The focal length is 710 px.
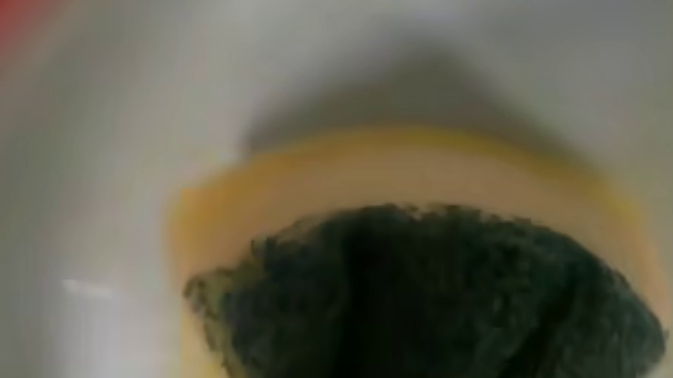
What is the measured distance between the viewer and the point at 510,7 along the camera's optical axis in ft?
0.298

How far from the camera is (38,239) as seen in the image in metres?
0.098

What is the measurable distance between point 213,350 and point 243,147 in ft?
0.093

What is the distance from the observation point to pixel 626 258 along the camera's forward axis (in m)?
0.097

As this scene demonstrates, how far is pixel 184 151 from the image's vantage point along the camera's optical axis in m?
0.097

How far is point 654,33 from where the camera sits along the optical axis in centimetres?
9.0

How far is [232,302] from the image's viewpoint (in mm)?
98

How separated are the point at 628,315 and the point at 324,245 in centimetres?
4.4

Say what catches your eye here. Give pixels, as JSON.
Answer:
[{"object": "sponge", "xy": [414, 328]}]

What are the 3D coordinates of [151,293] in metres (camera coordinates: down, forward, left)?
(0.014, 0.100, 0.025)

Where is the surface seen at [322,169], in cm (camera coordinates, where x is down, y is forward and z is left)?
(-0.3, 9.6, 0.2)

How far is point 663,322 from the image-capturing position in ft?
0.322

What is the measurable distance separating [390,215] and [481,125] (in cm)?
1.7

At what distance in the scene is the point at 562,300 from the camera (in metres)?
0.095

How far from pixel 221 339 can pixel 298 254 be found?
0.016 metres
